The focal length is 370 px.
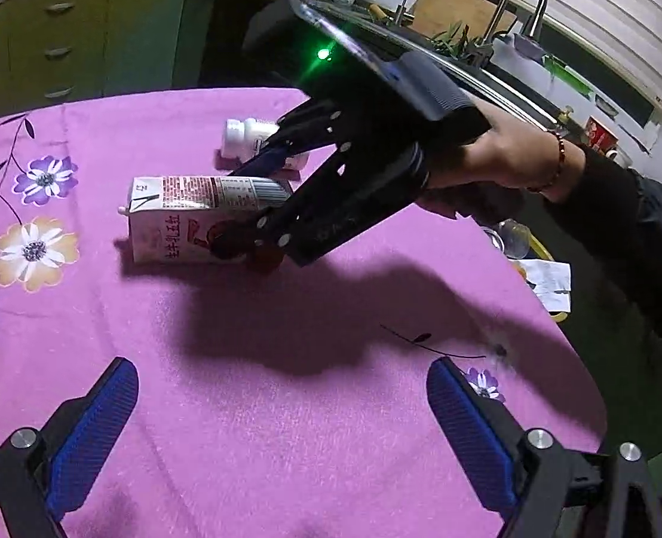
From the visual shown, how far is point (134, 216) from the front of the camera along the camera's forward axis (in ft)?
0.67

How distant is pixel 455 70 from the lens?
0.84 metres

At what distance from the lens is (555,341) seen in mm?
348

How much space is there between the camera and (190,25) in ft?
4.57

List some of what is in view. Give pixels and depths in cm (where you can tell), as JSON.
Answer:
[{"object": "pink flowered tablecloth", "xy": [225, 439], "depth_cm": 18.1}, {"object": "small white bottle", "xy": [246, 134], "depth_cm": 32.5}, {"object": "sink", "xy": [487, 82]}, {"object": "glass", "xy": [514, 239]}]

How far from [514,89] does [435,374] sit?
138.2 centimetres

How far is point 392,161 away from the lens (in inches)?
6.92

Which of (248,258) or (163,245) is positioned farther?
(248,258)

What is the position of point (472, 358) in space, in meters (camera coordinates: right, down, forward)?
(0.121, 0.075, 0.288)

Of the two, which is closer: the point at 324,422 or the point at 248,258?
the point at 324,422

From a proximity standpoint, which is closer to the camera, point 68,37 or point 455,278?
point 455,278

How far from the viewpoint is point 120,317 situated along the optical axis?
0.20 m

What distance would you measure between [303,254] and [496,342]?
219mm

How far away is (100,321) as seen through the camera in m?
0.19

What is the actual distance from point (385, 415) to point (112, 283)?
0.665 feet

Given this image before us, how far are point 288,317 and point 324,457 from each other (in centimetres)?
9.9

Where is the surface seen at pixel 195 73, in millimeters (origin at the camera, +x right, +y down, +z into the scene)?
(-630, -951, 1512)

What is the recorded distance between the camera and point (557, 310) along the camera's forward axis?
0.49 metres
